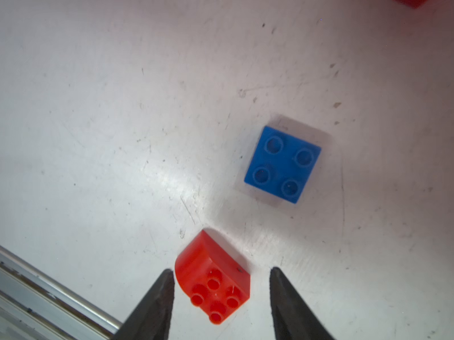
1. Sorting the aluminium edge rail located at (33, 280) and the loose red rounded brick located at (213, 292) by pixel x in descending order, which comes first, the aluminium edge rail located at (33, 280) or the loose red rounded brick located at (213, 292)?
the loose red rounded brick
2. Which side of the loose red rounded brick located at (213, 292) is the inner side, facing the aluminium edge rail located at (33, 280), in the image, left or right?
left
